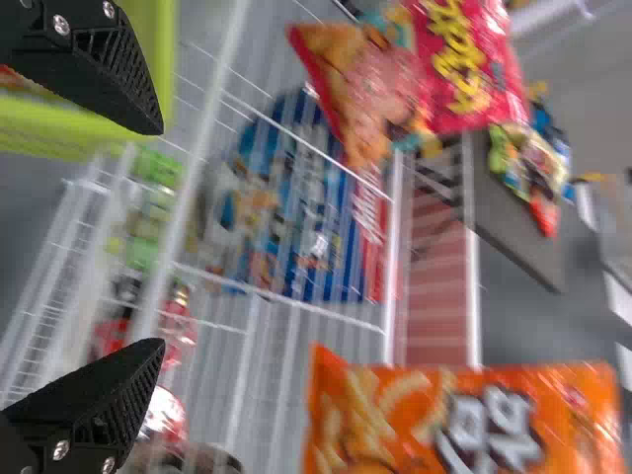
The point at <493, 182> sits 117cm from the camera.
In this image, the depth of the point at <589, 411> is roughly 26cm.
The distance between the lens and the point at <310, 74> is 42cm.
